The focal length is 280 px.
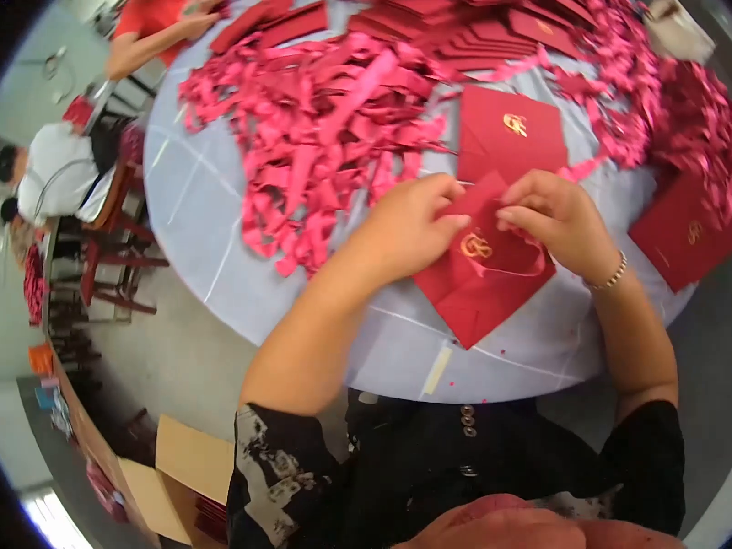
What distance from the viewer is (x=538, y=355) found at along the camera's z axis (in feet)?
0.876

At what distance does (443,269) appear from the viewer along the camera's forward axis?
0.881ft

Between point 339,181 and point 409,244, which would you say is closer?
point 409,244

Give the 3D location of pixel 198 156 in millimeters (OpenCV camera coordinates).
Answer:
(-284, -194, 380)

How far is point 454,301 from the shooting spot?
0.879 ft

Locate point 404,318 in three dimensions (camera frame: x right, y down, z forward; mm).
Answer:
(41, 48, 300)

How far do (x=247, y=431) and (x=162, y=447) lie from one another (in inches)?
25.66

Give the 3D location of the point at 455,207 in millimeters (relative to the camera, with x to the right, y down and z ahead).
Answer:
(85, -65, 256)

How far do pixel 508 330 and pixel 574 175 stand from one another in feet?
0.707

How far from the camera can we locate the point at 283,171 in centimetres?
30.3

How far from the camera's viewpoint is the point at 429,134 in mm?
303

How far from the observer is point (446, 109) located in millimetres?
303

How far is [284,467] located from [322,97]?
1.252ft

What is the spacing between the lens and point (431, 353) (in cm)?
29.3

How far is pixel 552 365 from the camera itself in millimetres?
260

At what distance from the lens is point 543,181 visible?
19.9 centimetres

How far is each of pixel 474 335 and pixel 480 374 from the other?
0.048 meters

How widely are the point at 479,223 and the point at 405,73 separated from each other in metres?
0.192

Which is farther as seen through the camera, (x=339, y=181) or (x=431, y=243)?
(x=339, y=181)

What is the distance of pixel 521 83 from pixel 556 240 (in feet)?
0.862
